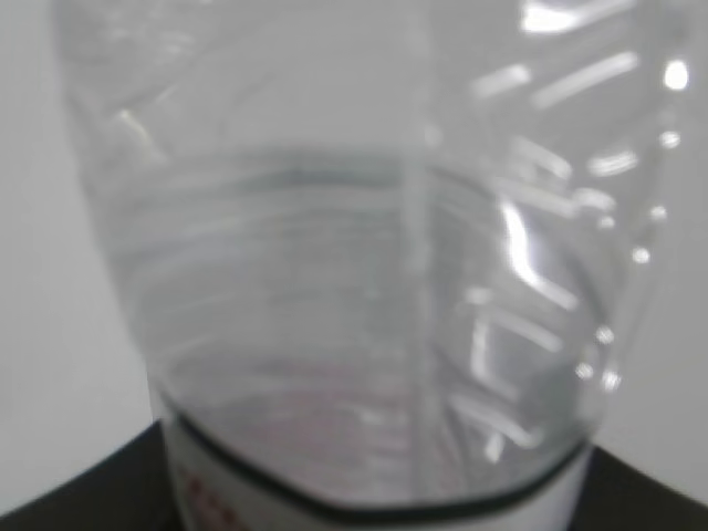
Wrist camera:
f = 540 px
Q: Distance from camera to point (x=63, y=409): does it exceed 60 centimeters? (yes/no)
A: no
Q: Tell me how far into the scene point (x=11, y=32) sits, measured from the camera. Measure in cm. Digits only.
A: 33.6
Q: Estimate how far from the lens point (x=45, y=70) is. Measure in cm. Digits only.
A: 35.6
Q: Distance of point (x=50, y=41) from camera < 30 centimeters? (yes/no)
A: no
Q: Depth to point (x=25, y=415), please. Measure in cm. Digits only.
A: 31.9
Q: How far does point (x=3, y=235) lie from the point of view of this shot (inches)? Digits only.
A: 12.9
